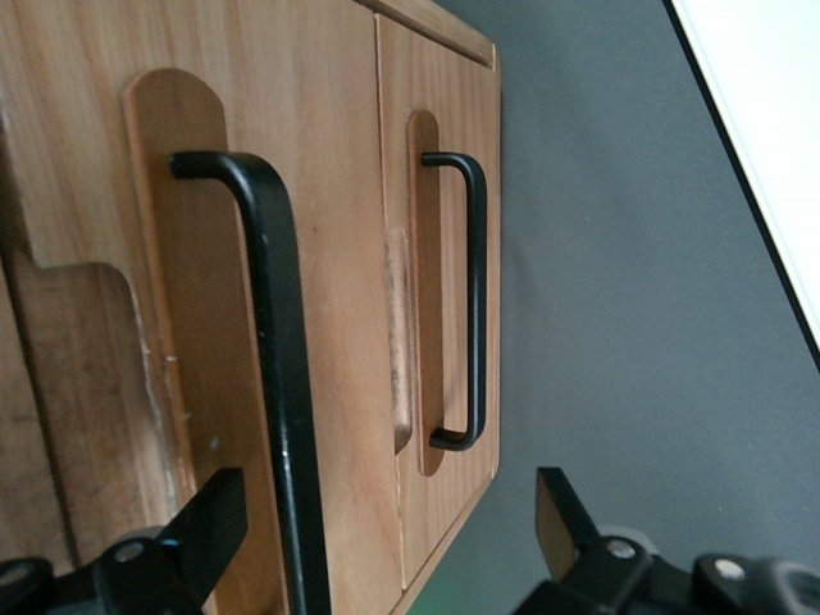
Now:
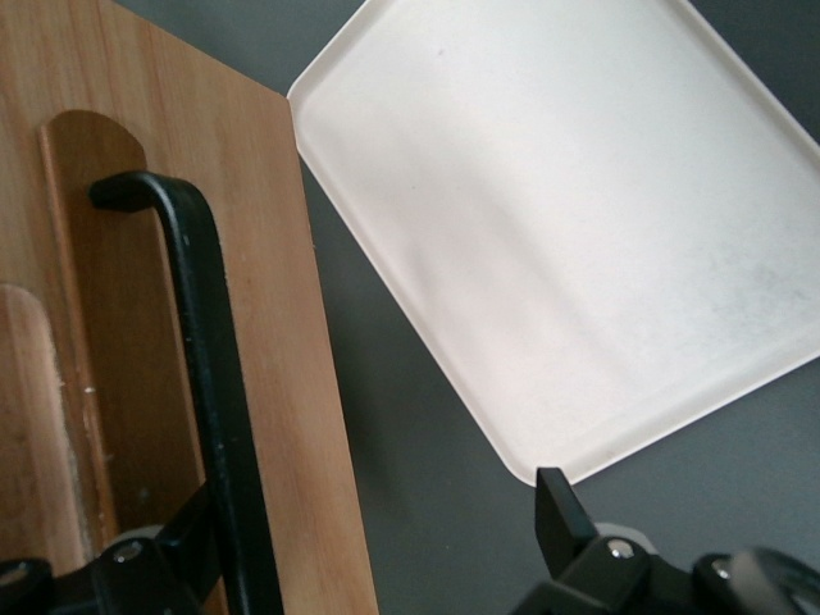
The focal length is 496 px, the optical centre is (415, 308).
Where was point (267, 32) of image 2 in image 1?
out of view
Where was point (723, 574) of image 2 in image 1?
on the gripper
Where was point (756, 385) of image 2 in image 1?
out of view
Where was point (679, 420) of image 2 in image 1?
out of view
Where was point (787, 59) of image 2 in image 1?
out of view
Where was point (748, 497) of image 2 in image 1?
out of view
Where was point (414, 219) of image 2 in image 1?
out of view
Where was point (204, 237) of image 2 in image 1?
moved
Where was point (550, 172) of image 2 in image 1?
out of view
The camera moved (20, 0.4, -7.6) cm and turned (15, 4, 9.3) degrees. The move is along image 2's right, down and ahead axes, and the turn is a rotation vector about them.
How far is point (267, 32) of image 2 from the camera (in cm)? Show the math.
In image 1: out of view, so can't triangulate
Estimated depth ≈ 43.3 cm
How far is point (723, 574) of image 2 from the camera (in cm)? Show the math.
In image 1: it moves with the camera, so can't triangulate
Estimated depth ≈ 8.6 cm
